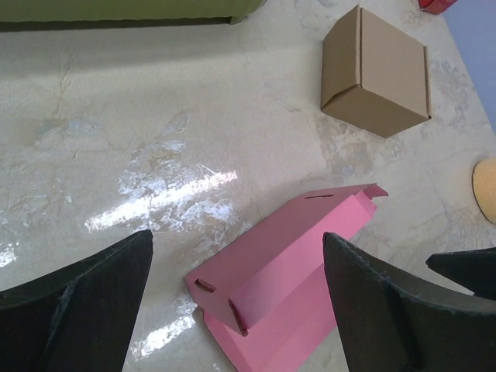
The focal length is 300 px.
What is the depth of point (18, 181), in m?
0.208
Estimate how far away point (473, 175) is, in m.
0.466
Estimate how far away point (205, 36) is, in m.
0.300
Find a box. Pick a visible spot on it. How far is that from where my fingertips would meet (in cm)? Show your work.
Where the fingertips would meet: pixel (236, 238), depth ≈ 14.8 cm
Box: pixel (374, 65), depth ≈ 31.3 cm
Ahead = object depth − fingertip depth = 31.3 − 14.8 = 16.5 cm
Right of the fingertips ≈ 13.5 cm
Down from the fingertips ≈ -15.3 cm
Distance = √(ahead² + right² + down²) = √(16.5² + 13.5² + (-15.3)²) = 26.2 cm
